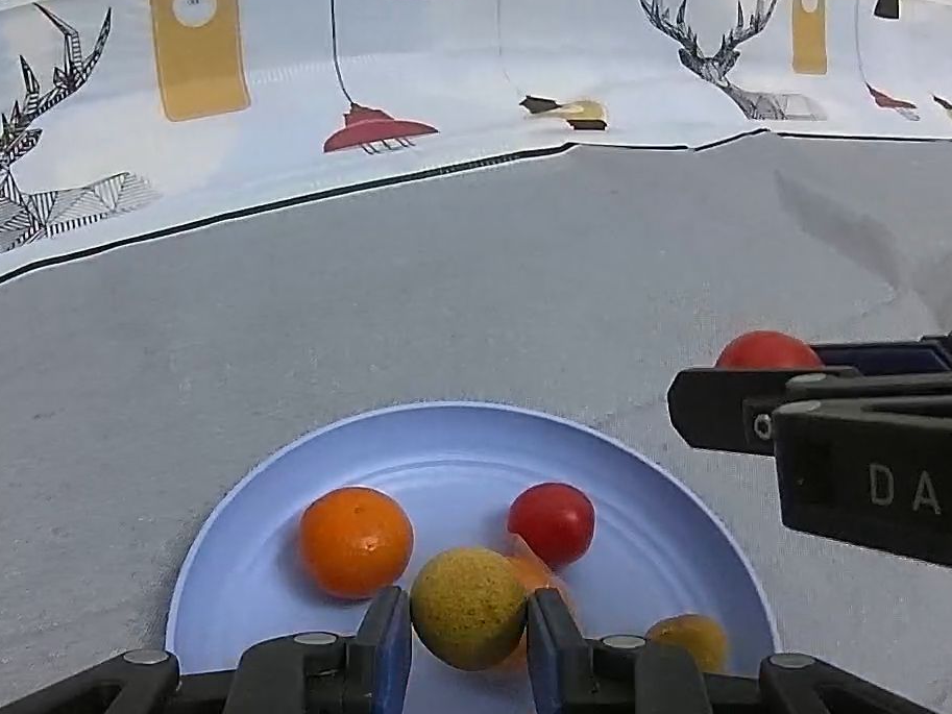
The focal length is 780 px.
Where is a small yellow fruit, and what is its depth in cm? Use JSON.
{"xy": [467, 594], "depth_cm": 14.4}
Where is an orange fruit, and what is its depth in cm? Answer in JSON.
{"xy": [357, 533], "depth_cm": 25.4}
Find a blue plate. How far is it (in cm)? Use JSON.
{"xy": [455, 462], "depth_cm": 30.7}
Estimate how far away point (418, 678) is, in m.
0.25
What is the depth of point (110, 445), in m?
0.30
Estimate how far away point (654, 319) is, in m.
0.40
